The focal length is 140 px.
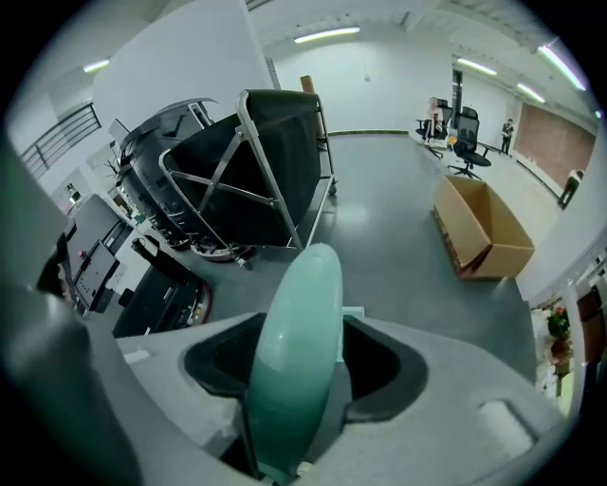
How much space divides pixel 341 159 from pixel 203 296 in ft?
7.08

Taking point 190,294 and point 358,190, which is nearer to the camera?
point 190,294

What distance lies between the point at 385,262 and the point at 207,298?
1103mm

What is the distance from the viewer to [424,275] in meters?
0.63

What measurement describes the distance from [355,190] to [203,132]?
1.22 meters

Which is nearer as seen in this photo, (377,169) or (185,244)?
(185,244)

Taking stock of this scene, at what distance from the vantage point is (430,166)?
4.460ft

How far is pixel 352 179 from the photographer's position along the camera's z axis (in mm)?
1387

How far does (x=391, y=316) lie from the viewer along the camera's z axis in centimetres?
56.3

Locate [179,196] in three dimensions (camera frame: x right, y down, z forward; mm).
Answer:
(-680, -258, 608)

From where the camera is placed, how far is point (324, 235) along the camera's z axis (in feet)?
3.16

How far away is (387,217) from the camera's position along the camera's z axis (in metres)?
0.95

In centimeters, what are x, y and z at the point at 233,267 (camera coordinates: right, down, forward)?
(-51.9, 17.1, 97.1)

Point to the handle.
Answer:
(293, 361)

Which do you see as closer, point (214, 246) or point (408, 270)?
point (408, 270)

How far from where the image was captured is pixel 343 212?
1081 millimetres

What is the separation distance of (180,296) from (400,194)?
5.775ft

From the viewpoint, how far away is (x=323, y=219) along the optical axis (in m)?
1.07
